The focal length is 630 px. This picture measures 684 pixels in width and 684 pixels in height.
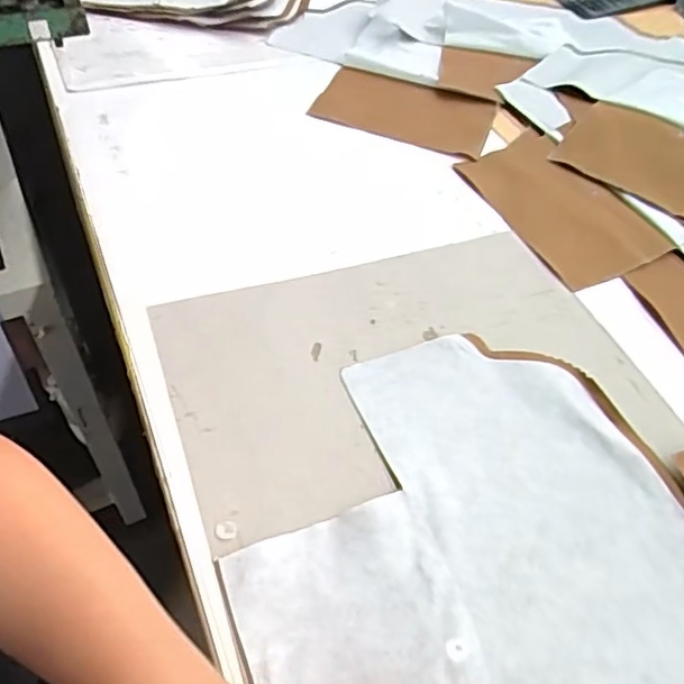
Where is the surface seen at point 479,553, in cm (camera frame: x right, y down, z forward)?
(8.9, 13.7, 40.6)

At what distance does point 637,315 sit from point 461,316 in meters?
0.16

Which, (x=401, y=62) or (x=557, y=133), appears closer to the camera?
(x=557, y=133)

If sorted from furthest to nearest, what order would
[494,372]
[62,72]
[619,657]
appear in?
[62,72] > [494,372] > [619,657]

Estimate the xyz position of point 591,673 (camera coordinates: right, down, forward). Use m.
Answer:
(0.146, 0.194, 0.366)

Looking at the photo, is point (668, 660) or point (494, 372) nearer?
point (668, 660)

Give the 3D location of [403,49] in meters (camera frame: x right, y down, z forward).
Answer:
(0.082, -0.388, 0.829)

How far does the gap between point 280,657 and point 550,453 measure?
233mm

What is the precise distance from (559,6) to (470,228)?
56.1 centimetres

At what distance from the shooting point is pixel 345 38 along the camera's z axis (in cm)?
81.5

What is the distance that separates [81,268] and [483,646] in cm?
101.1

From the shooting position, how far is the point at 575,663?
1.212ft

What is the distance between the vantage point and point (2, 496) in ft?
1.10

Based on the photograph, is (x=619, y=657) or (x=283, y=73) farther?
(x=283, y=73)

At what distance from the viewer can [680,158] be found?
67.4 centimetres

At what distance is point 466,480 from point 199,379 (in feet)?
0.69

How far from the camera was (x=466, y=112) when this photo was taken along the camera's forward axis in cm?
73.9

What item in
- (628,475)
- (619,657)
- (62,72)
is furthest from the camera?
(62,72)

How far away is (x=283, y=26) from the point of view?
82.9 centimetres

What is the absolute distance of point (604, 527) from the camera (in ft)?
1.39

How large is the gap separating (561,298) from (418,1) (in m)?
0.57

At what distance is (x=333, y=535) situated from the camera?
404 mm

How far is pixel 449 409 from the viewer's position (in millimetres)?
472
